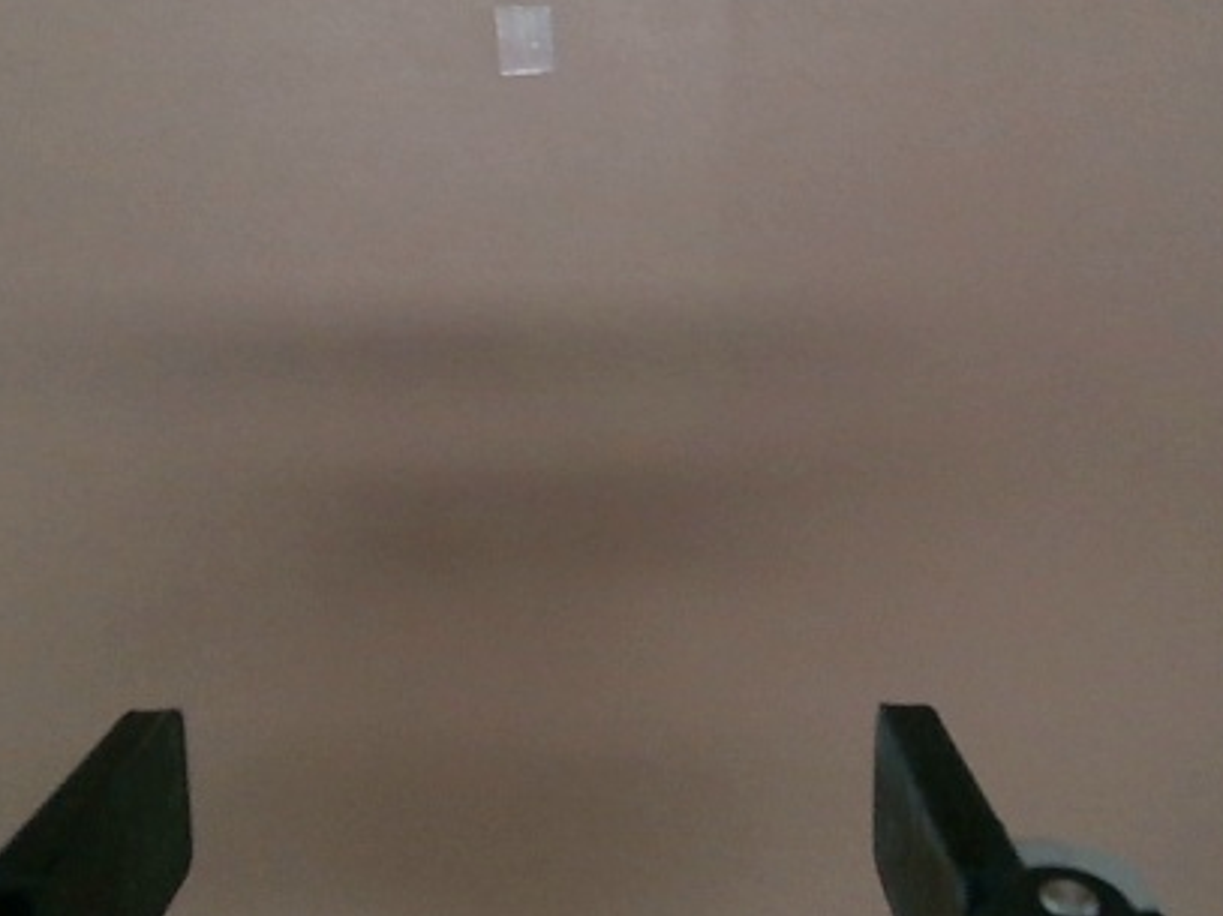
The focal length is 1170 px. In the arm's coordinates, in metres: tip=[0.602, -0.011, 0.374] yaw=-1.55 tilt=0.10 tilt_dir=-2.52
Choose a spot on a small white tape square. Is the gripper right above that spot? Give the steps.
Small white tape square: pixel (524, 25)
Going straight down, the gripper lands at: (534, 286)
Offset right in the image ≈ -0.001 m
Offset up in the image ≈ 0.119 m
Image right, in the arm's axes = (cos(yaw), sin(yaw)) = (cos(-1.55), sin(-1.55)) = (0.021, -1.000)
Image up, in the arm's axes = (-sin(yaw), cos(yaw)) = (1.000, 0.021)
Move = offset right × image right + offset up × image up = -0.001 × (0.021, -1.000) + 0.119 × (1.000, 0.021) = (0.119, 0.003) m
Goal = tip + move = (0.602, -0.011) + (0.119, 0.003) = (0.721, -0.008) m
Distance to move = √(0.119² + 0.003²) = 0.119 m
Lined up (within 0.02 m)? 0.119 ≥ 0.02, so no
